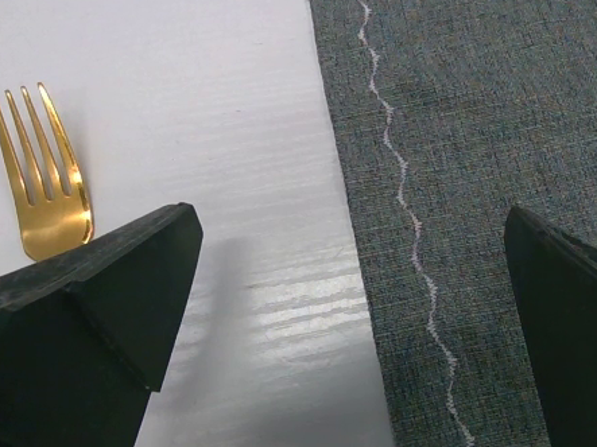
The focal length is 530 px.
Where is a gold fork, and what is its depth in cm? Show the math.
Pixel: (55, 216)
Opposite edges: (9, 178), (77, 163)
Size in pixels = √((77 − 9)² + (178 − 163)²) = 70 px
Real size ≈ 2.3 cm
Distance from the camera = focal length × real size / size in pixels = 530 × 2.3 / 70 = 17.4 cm
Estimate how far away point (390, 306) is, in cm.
17.0
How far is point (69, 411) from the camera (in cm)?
8.8
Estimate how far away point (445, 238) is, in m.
0.178
